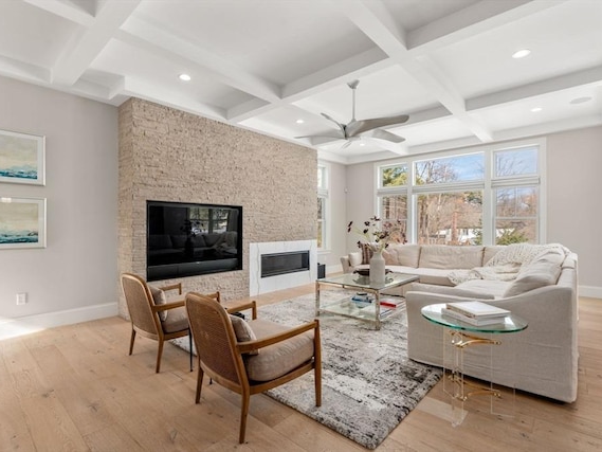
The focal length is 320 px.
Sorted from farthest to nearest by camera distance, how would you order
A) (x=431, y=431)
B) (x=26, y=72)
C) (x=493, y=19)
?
1. (x=26, y=72)
2. (x=493, y=19)
3. (x=431, y=431)

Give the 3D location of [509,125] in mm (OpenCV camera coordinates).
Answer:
(3819, -1839, 5683)

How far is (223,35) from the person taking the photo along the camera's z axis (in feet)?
10.1

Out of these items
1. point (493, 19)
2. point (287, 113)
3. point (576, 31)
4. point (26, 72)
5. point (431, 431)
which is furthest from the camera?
point (287, 113)

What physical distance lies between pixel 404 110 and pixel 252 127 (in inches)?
100

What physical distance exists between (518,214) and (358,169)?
3.81m

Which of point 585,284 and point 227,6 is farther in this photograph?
point 585,284

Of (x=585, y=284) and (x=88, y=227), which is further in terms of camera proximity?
(x=585, y=284)

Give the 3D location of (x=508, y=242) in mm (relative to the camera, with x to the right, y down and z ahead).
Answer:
(4036, 329, 6037)

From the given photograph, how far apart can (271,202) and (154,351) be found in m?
3.44

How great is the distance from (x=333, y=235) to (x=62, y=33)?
6386 mm

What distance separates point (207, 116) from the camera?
486cm

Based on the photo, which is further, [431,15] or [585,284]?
[585,284]

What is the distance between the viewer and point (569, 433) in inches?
71.4

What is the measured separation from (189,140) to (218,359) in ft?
12.1

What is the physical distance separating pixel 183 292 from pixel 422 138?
17.7ft

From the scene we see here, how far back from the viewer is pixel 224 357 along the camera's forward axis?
1891mm

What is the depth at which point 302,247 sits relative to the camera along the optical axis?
21.5ft

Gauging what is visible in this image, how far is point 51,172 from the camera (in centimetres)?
396

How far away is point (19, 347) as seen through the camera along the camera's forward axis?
3311 millimetres

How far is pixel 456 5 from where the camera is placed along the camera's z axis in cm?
258

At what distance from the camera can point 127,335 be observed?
3.66 metres

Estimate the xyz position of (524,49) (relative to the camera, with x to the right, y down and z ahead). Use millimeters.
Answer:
(2331, -1843, 3235)
